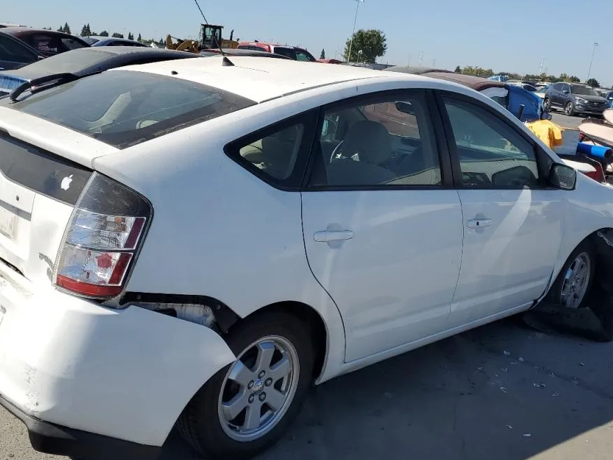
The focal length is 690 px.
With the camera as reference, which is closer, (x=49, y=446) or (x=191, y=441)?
(x=49, y=446)

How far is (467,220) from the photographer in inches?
149

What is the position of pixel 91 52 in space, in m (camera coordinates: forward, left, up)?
(8.85, 2.78, 2.30)

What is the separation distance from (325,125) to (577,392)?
2.36 meters

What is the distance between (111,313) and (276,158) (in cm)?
99

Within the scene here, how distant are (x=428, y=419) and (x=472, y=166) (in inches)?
55.3

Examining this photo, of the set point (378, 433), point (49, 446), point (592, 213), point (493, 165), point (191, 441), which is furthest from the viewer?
point (592, 213)

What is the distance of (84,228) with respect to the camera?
2.39 m

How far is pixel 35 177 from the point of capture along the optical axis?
2605 millimetres

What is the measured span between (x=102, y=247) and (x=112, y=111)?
89 centimetres

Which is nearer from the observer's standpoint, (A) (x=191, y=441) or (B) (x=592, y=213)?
(A) (x=191, y=441)

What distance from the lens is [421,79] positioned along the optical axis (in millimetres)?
3794

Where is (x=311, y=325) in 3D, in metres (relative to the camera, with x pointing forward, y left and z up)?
(3.14, -0.02, -0.43)

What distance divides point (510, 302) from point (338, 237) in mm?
1838

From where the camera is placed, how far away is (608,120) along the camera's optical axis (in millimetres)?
10714

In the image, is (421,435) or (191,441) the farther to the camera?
(421,435)

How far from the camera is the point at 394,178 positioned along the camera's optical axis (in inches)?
137

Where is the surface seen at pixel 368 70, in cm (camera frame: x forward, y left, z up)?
(400, -35, 91)

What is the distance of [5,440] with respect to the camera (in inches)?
117

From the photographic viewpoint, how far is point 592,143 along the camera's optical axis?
9.11 m

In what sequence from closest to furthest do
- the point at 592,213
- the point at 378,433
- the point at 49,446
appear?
1. the point at 49,446
2. the point at 378,433
3. the point at 592,213

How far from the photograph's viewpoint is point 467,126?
402 centimetres

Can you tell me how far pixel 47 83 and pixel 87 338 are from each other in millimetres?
2073
